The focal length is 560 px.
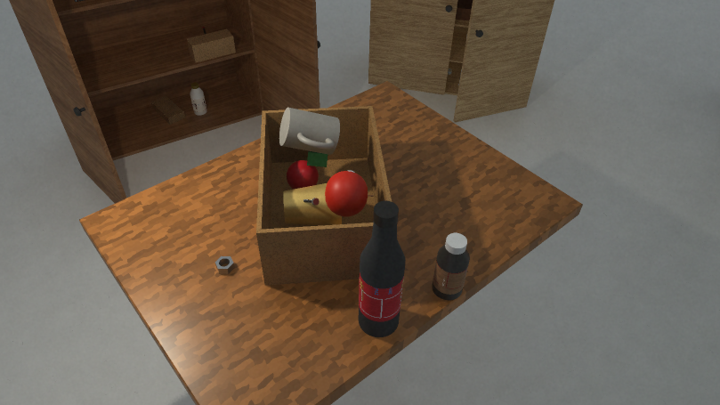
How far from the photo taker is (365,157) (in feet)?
3.568

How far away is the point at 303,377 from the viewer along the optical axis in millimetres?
756

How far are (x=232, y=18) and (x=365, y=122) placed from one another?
1470mm

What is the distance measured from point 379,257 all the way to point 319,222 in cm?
24.3

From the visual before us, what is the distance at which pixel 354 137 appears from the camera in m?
1.051

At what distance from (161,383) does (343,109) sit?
0.951 metres

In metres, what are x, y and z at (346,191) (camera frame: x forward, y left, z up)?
(0.833, 0.020, 0.016)

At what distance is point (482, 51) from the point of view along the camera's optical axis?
2.142 metres

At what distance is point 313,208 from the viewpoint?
90.3 centimetres

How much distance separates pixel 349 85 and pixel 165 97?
810 millimetres

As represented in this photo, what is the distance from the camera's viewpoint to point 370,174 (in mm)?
1046

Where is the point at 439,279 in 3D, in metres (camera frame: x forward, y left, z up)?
(0.831, -0.118, -0.114)

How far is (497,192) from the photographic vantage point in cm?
102.8

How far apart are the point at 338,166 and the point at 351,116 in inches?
4.21

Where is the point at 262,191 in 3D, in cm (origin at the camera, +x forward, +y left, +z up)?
(84.7, 14.8, 1.6)

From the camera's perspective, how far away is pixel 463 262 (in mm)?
799

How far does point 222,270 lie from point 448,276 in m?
0.351

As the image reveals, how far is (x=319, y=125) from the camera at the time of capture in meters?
0.923
